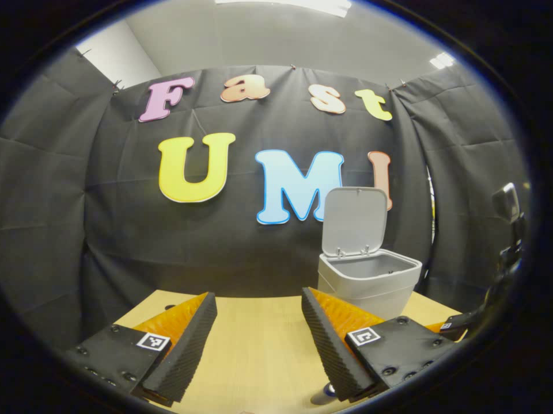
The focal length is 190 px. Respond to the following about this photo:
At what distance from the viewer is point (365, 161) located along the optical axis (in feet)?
2.80

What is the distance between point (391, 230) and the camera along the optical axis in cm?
87.3

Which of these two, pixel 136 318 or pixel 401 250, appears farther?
pixel 401 250

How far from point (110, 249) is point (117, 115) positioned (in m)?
0.89

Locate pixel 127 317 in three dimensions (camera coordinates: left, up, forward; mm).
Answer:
(535, -469, 390)

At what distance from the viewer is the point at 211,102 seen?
741 mm

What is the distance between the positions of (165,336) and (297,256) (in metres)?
0.75

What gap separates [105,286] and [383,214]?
140.7 centimetres

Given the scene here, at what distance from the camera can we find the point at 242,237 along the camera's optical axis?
0.74m

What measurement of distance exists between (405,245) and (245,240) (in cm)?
93.5

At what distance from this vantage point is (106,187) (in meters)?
0.63

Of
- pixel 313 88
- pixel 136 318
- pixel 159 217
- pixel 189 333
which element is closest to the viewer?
pixel 189 333

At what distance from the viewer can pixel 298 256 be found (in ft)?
2.55

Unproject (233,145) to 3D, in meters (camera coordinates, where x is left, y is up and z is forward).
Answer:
(0.184, 0.307, 0.750)

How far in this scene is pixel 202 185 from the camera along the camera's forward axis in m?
0.72

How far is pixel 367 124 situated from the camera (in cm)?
87.3

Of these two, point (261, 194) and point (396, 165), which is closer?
point (261, 194)
